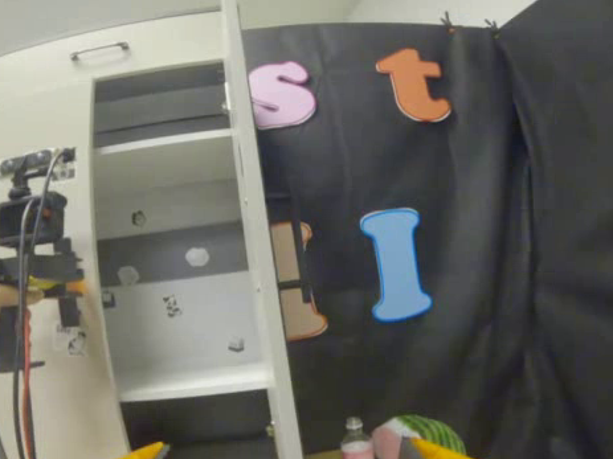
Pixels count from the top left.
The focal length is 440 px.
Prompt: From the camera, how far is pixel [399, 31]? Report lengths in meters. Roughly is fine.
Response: 1.19 m

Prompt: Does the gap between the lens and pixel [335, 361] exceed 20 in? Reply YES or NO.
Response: YES

